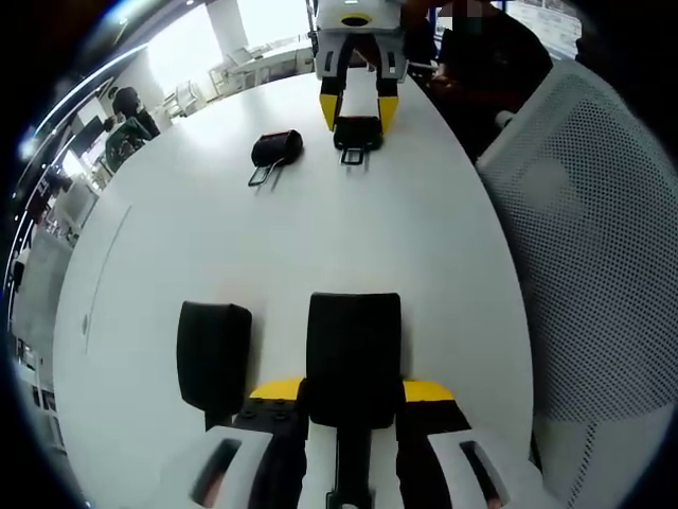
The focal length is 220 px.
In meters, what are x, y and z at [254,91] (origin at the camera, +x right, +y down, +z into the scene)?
(-0.237, -0.444, 0.388)

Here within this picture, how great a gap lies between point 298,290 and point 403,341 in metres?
0.08

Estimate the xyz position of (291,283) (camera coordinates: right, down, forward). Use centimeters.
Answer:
(-4.0, 0.9, 15.3)

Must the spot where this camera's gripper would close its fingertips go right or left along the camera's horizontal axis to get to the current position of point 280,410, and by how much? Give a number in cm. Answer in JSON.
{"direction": "left", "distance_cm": 2.9}

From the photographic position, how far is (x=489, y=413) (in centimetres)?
10.2

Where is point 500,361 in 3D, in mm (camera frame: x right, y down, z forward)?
(100, 60, 116)

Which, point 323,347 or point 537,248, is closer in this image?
point 323,347

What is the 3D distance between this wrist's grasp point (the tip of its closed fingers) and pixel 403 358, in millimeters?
31

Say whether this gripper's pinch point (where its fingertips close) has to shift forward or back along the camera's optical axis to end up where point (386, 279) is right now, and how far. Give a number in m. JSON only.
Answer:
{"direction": "forward", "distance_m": 0.033}

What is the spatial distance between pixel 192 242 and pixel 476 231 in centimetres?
25.9

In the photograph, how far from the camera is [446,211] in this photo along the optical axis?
0.17 meters

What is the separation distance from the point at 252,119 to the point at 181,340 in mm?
355

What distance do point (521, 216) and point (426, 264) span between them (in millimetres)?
114

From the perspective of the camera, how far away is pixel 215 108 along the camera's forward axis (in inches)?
15.17

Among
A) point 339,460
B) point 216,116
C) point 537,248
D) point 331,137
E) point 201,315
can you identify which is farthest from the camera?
point 216,116

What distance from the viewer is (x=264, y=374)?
127 millimetres

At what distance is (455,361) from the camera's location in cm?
12.1

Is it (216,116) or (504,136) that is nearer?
(504,136)

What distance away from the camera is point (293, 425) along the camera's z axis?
2.40 inches

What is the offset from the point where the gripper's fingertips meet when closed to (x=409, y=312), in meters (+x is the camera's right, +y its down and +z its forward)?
(0.034, -0.032, 0.022)

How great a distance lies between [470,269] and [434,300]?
0.04 m

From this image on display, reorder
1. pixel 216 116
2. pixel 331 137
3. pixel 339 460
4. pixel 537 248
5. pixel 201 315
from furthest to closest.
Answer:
pixel 216 116 > pixel 331 137 > pixel 537 248 > pixel 201 315 > pixel 339 460

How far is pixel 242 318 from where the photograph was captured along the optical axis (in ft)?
0.42

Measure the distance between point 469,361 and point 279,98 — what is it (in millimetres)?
494

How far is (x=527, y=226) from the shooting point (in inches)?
6.05

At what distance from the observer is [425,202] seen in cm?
17.5

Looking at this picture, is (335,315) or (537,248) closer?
(335,315)
